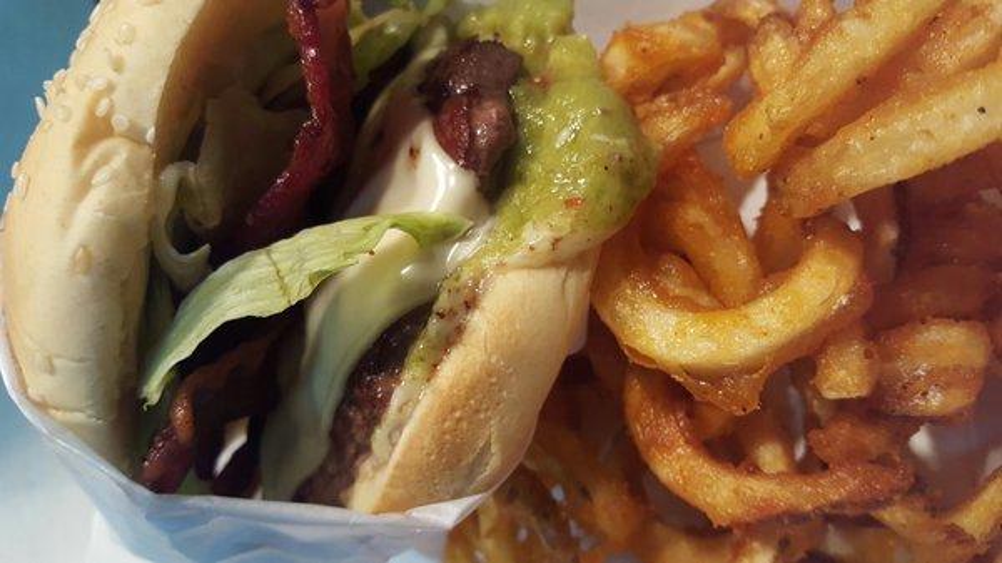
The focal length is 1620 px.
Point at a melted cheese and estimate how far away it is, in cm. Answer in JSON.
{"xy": [369, 288], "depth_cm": 31.3}
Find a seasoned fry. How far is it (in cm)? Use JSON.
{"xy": [725, 478], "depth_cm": 33.4}
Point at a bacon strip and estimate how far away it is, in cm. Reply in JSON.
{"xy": [211, 413], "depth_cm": 32.7}
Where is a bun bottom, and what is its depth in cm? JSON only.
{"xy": [481, 391], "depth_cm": 30.9}
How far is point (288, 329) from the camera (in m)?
0.336
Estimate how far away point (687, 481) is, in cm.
33.6
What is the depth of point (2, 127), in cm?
42.9
